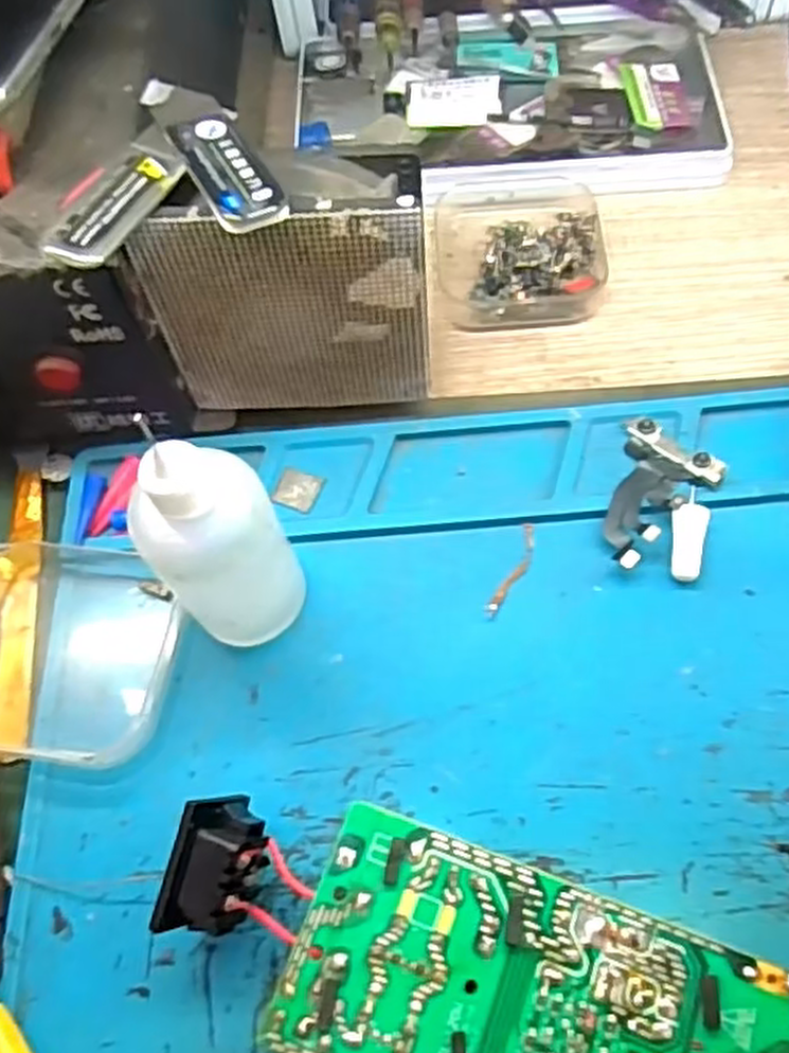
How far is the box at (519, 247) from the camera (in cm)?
31.3
